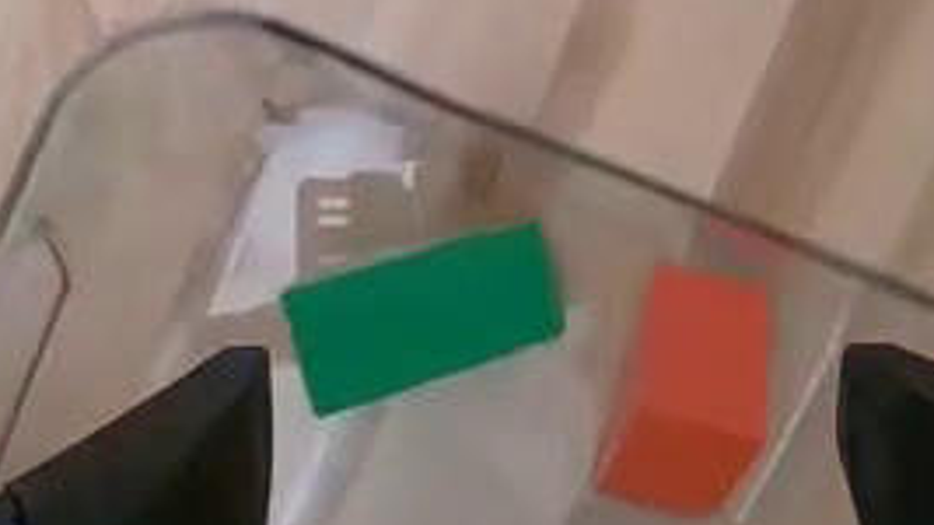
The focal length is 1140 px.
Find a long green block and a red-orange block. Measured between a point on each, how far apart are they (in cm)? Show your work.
Long green block: at (421, 316), depth: about 26.4 cm
Red-orange block: at (690, 383), depth: about 25.3 cm
Gap in the image plane: about 6.2 cm
Depth gap = 26.4 - 25.3 = 1.1 cm
Straight-line distance = sqrt(gap in the image plane^2 + depth gap^2) = sqrt(6.2^2 + 1.1^2) = 6.3 cm
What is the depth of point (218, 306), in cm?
28.5
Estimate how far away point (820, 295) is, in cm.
28.4
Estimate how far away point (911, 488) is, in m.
0.09
